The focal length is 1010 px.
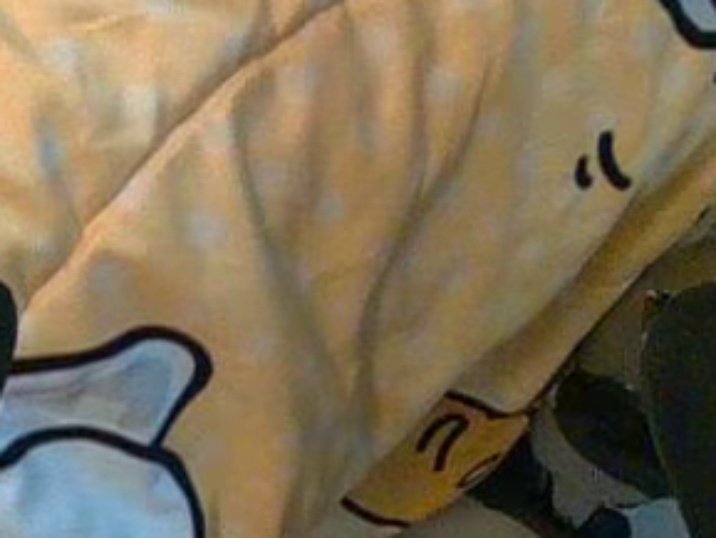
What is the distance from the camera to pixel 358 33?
0.947 feet

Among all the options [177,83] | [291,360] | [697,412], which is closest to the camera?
[697,412]

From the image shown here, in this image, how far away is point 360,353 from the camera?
0.360m

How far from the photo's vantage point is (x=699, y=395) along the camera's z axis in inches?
3.86

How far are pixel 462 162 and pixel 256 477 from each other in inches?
5.01

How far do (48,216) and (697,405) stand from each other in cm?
19.6

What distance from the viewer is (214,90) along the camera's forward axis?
0.887ft

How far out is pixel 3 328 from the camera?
9.8 centimetres

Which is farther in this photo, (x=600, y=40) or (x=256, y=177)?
(x=600, y=40)

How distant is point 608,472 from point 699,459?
1.593ft

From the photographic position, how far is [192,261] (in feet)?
0.924

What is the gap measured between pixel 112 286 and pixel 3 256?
32 millimetres

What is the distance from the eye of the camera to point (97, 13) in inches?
10.16

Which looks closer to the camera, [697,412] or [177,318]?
[697,412]

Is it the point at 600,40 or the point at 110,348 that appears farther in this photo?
the point at 600,40

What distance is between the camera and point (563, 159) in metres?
0.354

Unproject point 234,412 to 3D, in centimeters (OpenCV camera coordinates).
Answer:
(-4.1, 4.7, 32.6)

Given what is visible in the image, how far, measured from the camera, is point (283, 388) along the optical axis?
1.079 ft

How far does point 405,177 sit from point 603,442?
27.6 cm

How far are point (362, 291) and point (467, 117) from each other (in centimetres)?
6.4

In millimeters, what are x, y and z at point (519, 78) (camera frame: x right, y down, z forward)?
(49, -60, 323)

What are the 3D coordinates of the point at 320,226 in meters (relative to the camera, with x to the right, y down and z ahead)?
(-0.012, -0.012, 0.306)

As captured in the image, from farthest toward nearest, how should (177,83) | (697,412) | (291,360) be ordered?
(291,360), (177,83), (697,412)
